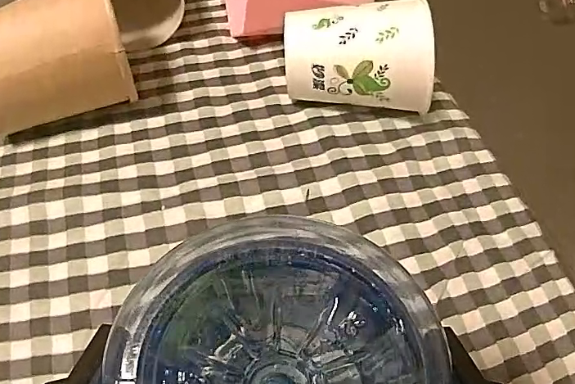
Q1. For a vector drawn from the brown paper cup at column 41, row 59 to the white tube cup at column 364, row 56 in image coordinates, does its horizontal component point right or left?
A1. Right

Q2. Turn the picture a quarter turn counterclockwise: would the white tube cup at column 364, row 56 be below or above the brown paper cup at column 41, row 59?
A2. Above

